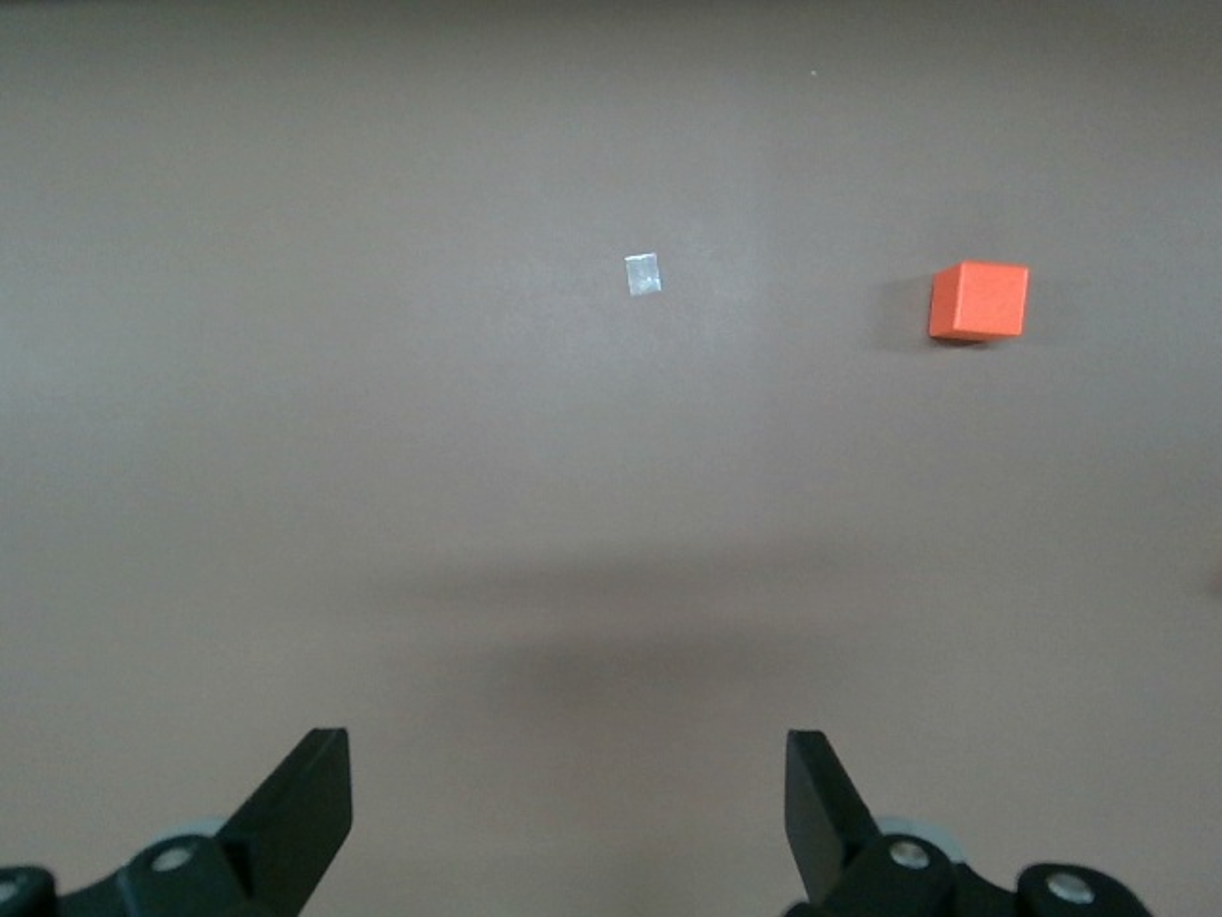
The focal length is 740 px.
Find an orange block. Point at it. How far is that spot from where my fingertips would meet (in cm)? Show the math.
Where the fingertips would meet: at (571, 746), depth ≈ 16.4 cm
Orange block: at (978, 295), depth ≈ 51.6 cm
Ahead = object depth − fingertip depth = 51.6 − 16.4 = 35.2 cm
Right of the fingertips ≈ 26.3 cm
Down from the fingertips ≈ -18.2 cm
Distance = √(ahead² + right² + down²) = √(35.2² + 26.3² + (-18.2)²) = 47.6 cm
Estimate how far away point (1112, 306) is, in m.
0.564
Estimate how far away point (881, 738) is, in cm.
60.0
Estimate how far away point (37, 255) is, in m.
0.573
